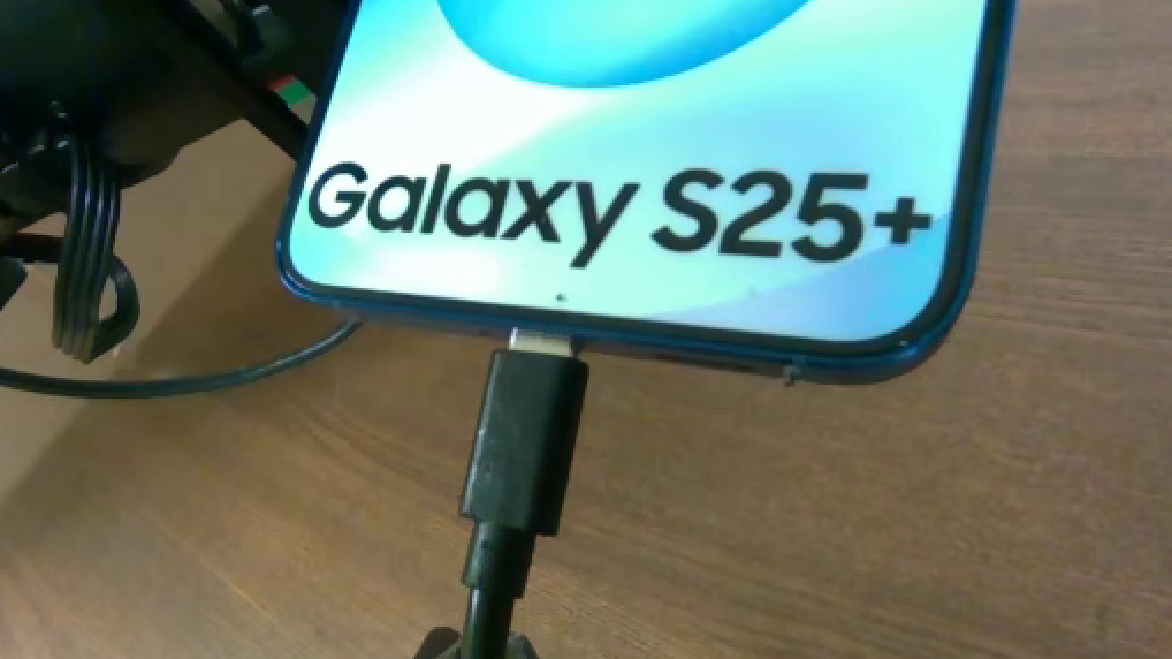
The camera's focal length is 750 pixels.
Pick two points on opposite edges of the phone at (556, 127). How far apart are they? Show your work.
True size ≈ 7.4 cm
Opposite edges: (322, 93), (985, 190)
Size in pixels = √((985 − 322)² + (190 − 93)²) = 670 px
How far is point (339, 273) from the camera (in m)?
0.087
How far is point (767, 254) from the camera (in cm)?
6.8
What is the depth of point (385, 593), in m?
0.395
